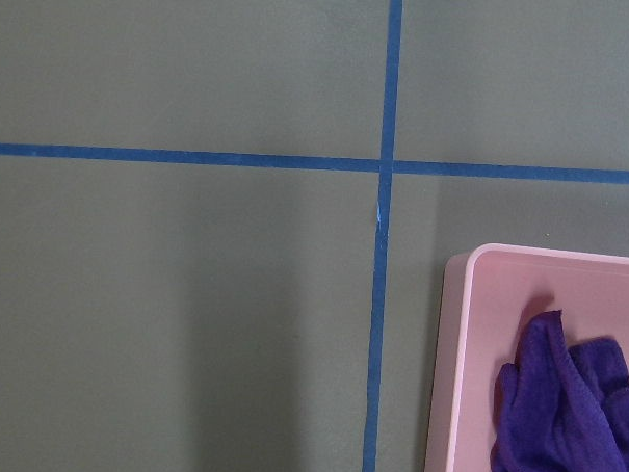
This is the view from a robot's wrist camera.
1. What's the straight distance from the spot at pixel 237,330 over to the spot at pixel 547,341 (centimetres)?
23.4
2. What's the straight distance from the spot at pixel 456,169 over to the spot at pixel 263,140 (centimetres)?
15.6
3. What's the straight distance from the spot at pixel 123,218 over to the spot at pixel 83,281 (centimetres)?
6.1
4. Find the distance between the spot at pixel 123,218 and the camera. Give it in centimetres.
39.6
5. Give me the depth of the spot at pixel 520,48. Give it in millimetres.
373
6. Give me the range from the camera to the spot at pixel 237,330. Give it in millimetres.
390
